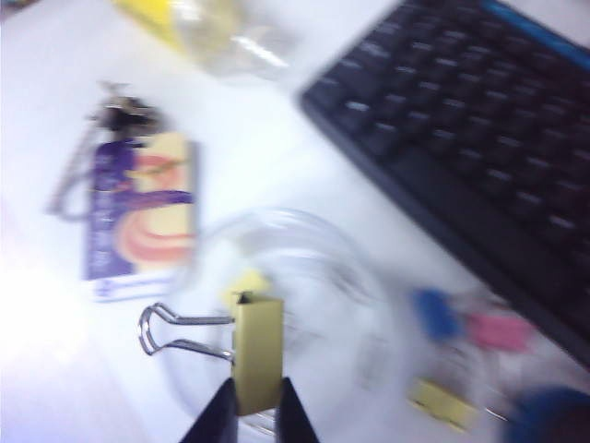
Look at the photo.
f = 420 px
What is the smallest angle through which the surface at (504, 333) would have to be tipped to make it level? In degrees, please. 17
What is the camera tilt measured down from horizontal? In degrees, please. 65
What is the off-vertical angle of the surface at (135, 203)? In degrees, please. 87
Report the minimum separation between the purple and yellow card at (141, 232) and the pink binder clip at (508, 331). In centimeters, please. 16.2
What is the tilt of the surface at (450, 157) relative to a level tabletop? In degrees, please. 6
